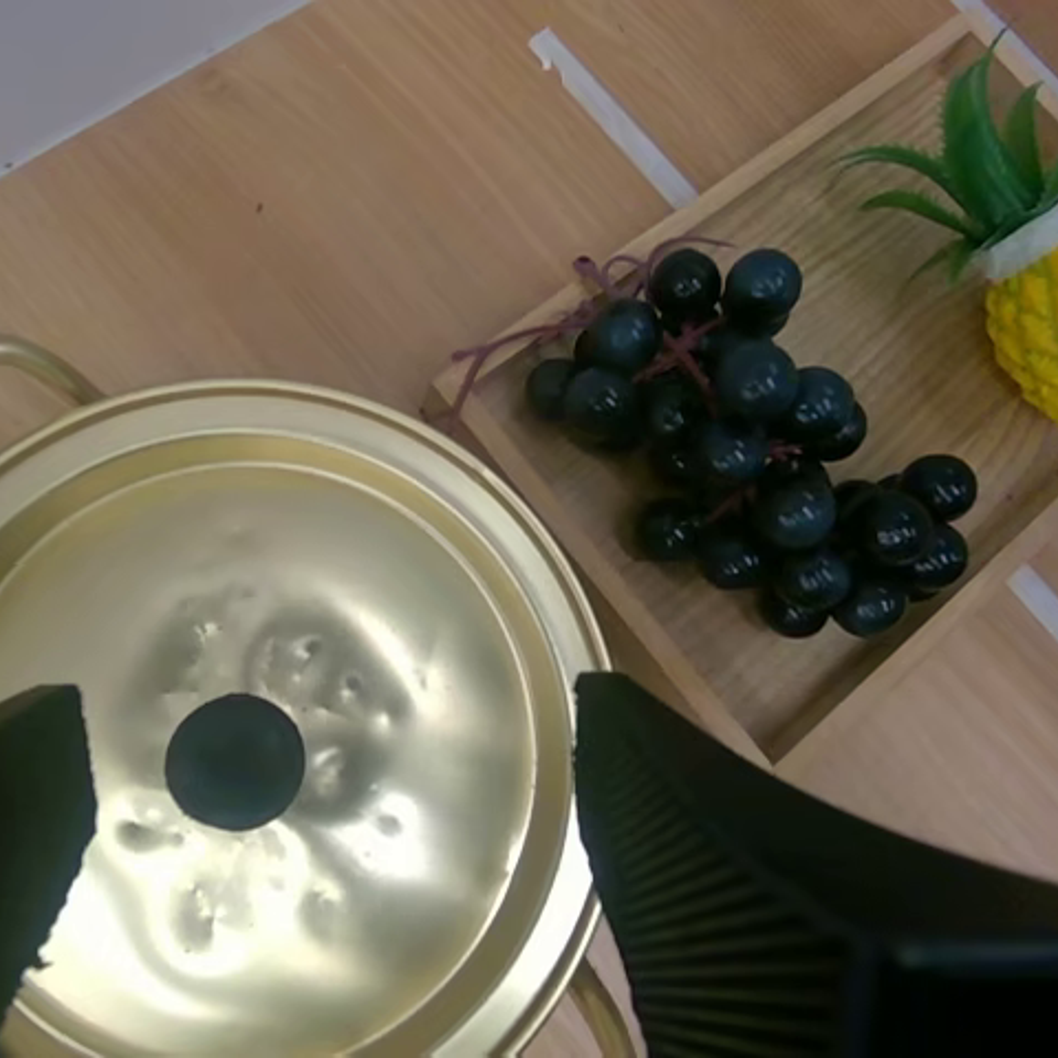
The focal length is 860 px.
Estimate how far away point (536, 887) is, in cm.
19.1
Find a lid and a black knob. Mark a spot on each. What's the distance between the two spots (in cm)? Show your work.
Lid: pixel (375, 664), depth ≈ 19.2 cm
Black knob: pixel (234, 761), depth ≈ 15.9 cm
Difference in the image plane ≈ 2.7 cm
Depth difference = 19.2 - 15.9 = 3.3 cm
Total distance = sqrt(difference in the image plane^2 + depth difference^2) = sqrt(2.7^2 + 3.3^2) = 4.3 cm
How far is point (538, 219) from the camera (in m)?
0.306
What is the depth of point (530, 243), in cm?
30.4
